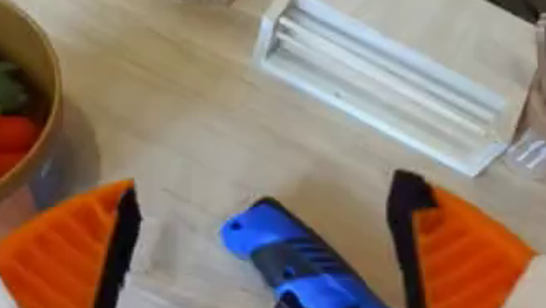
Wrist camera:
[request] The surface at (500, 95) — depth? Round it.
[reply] 0.44 meters
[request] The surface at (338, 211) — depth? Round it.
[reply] 0.43 meters
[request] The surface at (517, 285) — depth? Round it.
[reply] 0.13 meters
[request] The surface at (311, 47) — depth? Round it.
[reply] 0.46 meters
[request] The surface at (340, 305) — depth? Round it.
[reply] 0.34 meters
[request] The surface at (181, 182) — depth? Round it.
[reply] 0.41 meters
